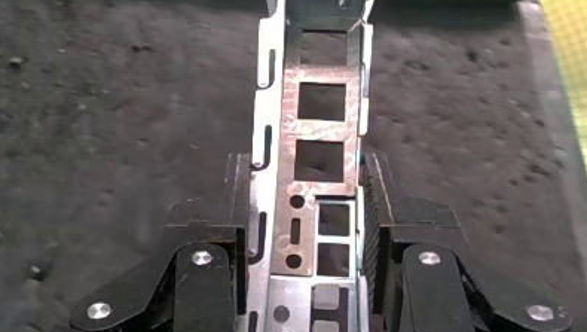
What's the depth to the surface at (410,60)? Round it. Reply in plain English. The surface at (410,60) lies at roughly 0.24 metres from the camera.
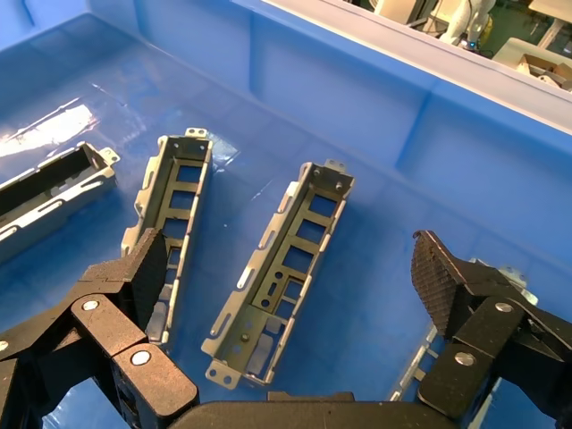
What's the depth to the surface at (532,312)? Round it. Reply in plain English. The surface at (532,312) lies at roughly 0.10 metres from the camera.
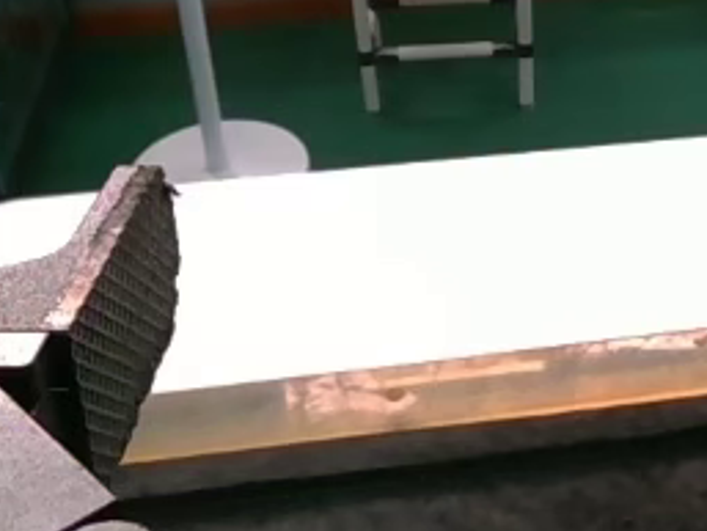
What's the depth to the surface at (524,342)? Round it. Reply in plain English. The surface at (524,342) lies at roughly 0.64 metres from the camera.
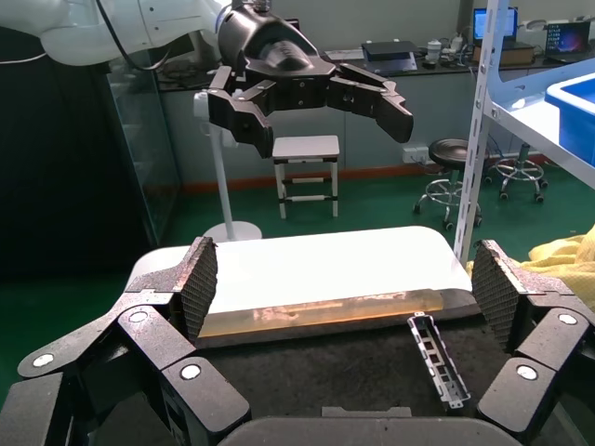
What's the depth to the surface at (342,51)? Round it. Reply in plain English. The surface at (342,51) lies at roughly 2.75 metres from the camera.
